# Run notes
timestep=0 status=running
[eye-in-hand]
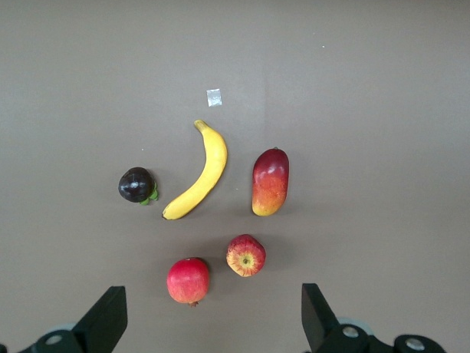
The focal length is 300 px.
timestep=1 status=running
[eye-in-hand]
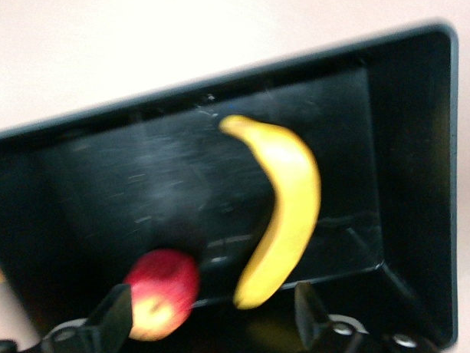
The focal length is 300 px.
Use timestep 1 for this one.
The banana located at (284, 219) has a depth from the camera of 261 mm.
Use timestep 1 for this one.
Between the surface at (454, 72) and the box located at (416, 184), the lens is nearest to the surface at (454, 72).
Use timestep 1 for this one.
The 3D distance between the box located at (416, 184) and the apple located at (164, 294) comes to 227 mm.
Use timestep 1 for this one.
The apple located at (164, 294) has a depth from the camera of 255 mm.
